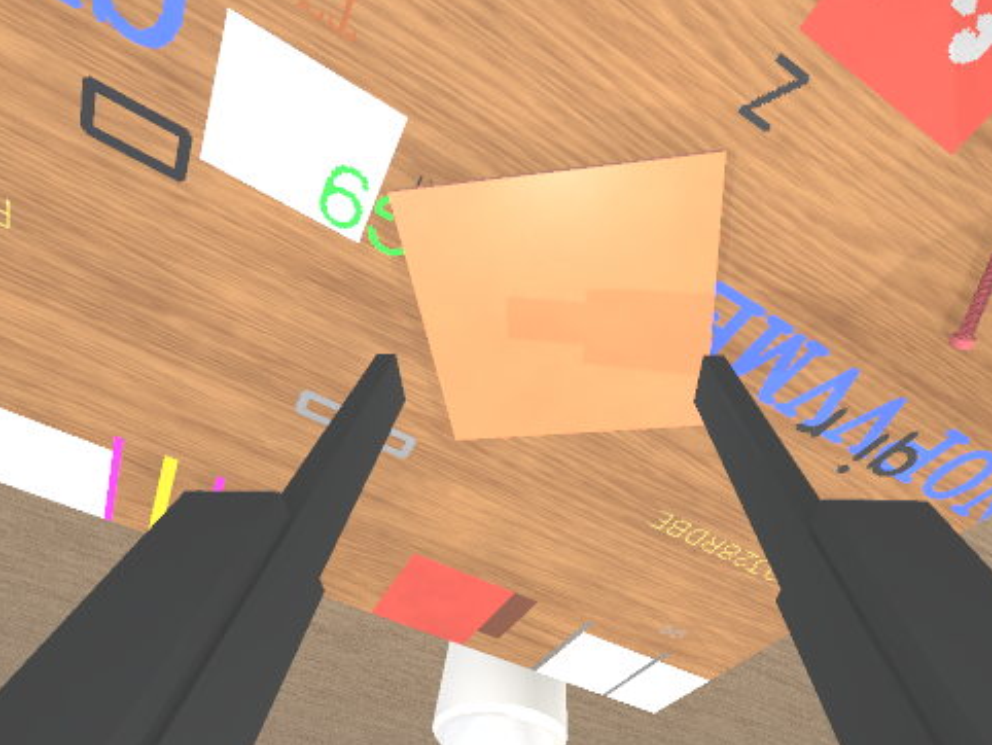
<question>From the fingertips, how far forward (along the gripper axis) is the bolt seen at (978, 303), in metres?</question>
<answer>Looks like 0.038 m.</answer>
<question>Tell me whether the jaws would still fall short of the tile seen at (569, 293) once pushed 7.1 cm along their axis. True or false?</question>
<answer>false</answer>
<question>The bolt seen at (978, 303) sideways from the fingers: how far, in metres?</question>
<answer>About 0.143 m to the right, I think.</answer>
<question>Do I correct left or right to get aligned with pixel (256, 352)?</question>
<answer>left</answer>
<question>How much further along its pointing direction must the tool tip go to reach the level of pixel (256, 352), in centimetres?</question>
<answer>Around 4.5 cm forward.</answer>
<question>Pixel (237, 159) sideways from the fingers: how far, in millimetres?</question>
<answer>100 mm to the left to line up with pixel (237, 159).</answer>
